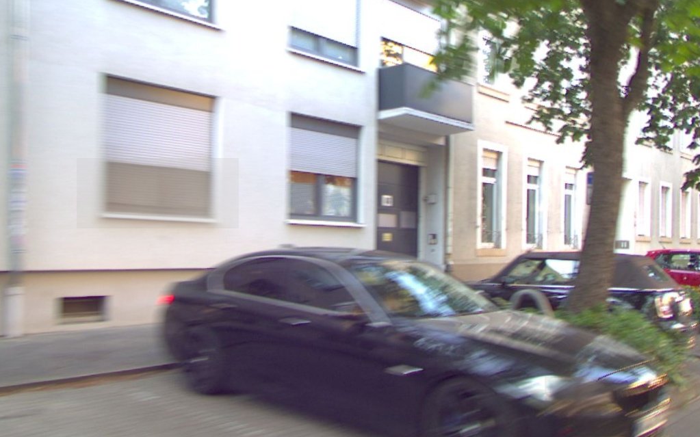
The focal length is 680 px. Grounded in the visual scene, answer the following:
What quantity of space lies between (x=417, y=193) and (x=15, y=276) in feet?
33.4

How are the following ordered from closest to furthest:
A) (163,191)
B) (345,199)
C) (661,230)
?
(163,191)
(345,199)
(661,230)

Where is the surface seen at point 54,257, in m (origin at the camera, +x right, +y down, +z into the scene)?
(-3.97, 0.49, 8.74)

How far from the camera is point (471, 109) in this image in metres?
15.6

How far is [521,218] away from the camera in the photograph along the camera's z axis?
18960 mm

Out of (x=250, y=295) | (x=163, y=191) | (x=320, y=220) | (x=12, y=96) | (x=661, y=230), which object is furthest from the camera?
(x=661, y=230)

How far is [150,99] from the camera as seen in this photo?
1006 cm

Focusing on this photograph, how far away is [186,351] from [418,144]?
10625mm

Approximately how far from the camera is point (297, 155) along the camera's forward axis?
40.9 ft

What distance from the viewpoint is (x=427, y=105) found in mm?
14348

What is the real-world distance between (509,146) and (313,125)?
24.4ft

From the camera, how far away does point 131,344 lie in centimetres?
819

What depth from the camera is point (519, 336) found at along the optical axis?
15.2 feet

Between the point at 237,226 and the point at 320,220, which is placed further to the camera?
the point at 320,220

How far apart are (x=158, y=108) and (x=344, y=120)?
4299 mm

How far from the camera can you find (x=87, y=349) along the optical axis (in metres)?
7.72

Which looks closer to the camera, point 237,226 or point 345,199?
point 237,226

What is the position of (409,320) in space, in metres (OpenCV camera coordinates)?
(0.43, 0.73, 5.07)

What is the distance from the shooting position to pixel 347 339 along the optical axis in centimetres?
530

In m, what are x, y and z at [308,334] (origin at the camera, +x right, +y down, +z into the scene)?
(-0.34, 0.91, 5.52)

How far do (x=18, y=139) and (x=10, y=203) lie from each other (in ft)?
2.59

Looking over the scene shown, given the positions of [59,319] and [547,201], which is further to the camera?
[547,201]

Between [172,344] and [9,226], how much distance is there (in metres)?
3.11
